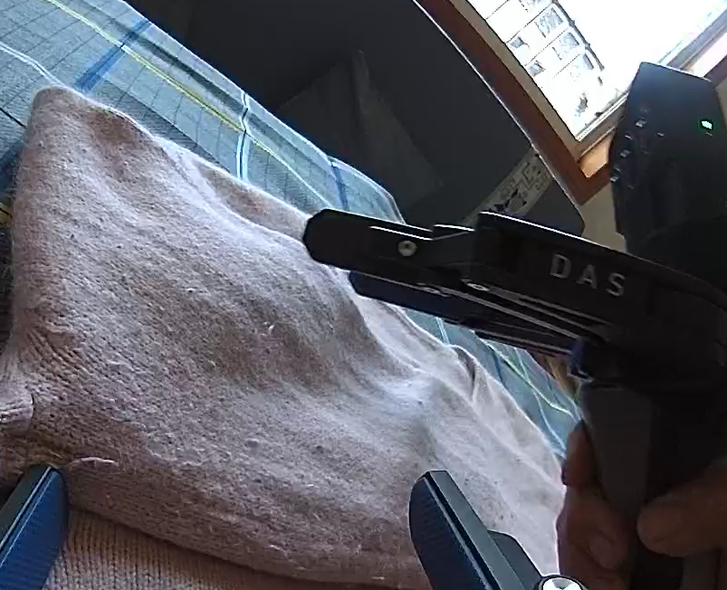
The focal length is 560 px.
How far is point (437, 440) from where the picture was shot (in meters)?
0.243

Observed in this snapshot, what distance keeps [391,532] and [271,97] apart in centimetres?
112.1

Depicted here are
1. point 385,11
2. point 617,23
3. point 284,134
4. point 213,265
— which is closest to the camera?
point 213,265

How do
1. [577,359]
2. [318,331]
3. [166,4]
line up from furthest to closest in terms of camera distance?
[166,4] → [318,331] → [577,359]

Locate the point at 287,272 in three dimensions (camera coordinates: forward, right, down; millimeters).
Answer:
(217, -30, -9)

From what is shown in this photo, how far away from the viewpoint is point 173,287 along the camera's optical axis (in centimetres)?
15.7

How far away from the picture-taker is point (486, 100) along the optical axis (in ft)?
4.200

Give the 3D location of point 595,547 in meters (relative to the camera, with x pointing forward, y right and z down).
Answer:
(0.163, 0.082, 0.081)

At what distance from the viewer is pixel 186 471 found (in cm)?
12.5

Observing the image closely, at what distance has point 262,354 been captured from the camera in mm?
176

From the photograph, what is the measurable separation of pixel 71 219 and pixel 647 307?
0.521 ft

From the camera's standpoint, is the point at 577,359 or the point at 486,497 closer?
the point at 577,359

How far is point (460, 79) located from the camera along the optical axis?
1240 millimetres

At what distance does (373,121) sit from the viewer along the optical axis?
1153mm

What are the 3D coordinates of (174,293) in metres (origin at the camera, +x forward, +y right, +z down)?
(0.156, -0.055, -0.001)

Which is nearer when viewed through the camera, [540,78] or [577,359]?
[577,359]

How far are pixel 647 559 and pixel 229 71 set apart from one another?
1.167m

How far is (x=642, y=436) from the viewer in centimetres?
14.9

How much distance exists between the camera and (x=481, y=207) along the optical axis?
1.400 meters

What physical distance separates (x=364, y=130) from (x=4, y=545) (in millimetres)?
1149

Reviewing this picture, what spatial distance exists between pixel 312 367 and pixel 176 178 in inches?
3.63

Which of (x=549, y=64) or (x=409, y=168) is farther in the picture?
(x=549, y=64)

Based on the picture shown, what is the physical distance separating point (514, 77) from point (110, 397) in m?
1.569
